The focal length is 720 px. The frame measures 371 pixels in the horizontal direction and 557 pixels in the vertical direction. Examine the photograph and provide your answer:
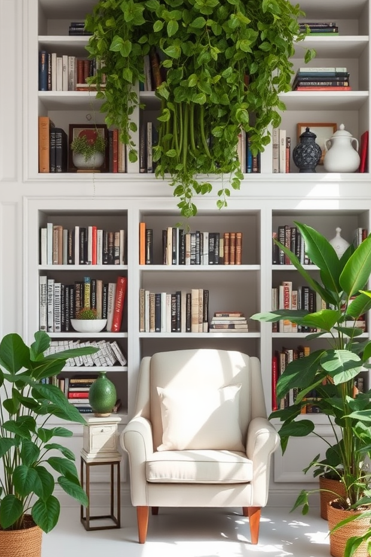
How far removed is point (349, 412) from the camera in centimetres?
335

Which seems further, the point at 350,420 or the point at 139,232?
the point at 139,232

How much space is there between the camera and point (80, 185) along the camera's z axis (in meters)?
3.99

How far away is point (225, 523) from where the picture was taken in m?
3.71

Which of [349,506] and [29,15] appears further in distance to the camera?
[29,15]

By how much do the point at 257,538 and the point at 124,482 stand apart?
99 cm

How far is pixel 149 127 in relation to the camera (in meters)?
4.02

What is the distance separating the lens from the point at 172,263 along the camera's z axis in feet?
13.3

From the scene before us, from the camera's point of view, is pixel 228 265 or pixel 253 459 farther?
pixel 228 265

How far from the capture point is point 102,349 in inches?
159

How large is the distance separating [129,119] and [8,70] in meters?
0.72

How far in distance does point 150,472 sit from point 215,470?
301mm

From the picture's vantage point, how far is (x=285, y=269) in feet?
13.3

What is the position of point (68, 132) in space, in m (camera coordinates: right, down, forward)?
(-0.70, -0.87, 4.31)

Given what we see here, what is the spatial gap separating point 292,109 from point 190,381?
1743mm

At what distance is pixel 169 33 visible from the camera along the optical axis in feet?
11.6

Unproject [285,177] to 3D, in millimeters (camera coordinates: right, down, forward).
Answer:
(554, -556, 3979)

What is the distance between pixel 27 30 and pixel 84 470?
244 cm

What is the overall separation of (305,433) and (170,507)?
97 centimetres

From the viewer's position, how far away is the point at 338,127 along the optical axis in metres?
4.22

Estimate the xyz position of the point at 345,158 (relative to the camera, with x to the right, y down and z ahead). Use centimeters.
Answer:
(89, -67, 400)
